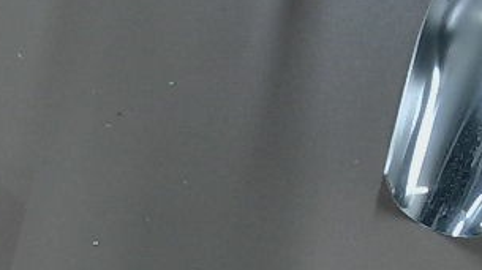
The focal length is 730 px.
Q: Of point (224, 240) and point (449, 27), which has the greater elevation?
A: Point (449, 27) is higher.
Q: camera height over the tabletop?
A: It's 38.6 cm up.
